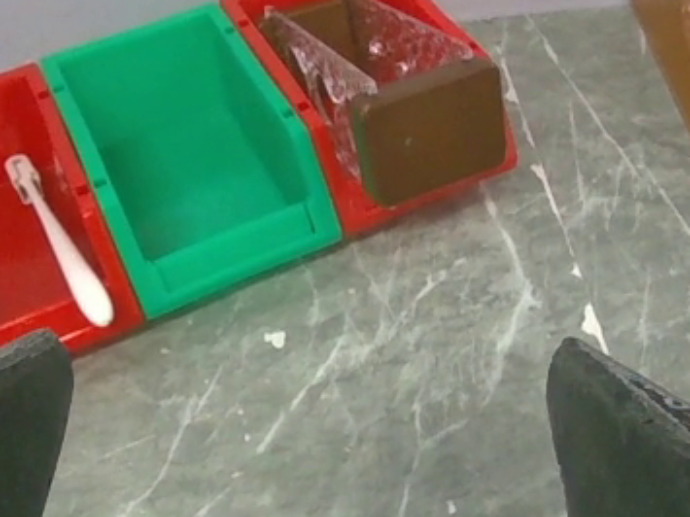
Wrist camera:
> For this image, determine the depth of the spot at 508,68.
60.9cm
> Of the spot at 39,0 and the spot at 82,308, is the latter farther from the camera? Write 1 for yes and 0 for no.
0
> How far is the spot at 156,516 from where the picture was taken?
41.5cm
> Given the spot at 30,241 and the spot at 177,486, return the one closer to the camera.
The spot at 177,486
